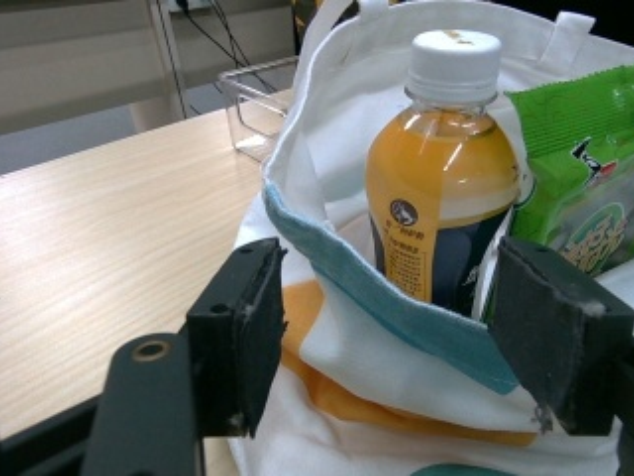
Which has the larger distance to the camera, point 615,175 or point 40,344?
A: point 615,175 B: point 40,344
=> B: point 40,344
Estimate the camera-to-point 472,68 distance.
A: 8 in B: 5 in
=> B: 5 in
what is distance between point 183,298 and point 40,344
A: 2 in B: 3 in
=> B: 3 in
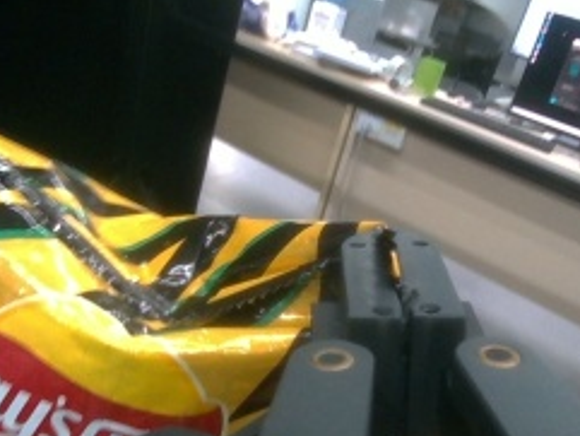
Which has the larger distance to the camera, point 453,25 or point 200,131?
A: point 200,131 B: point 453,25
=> B: point 453,25
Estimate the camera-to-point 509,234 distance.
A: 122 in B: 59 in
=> B: 59 in
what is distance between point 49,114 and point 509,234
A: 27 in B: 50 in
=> B: 50 in
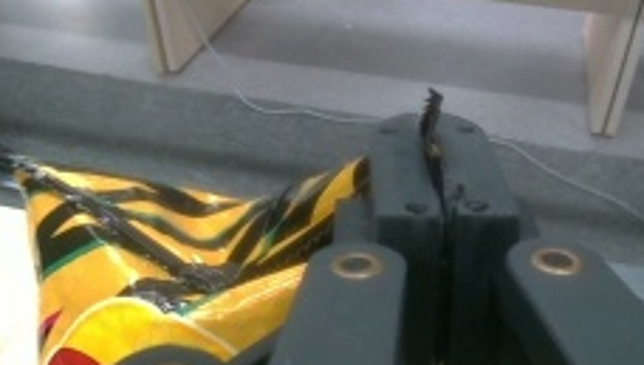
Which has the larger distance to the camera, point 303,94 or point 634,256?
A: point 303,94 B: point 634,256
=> A: point 303,94
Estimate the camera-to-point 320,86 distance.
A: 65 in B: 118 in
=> A: 65 in
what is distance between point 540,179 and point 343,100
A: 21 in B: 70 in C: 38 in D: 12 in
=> A: 21 in
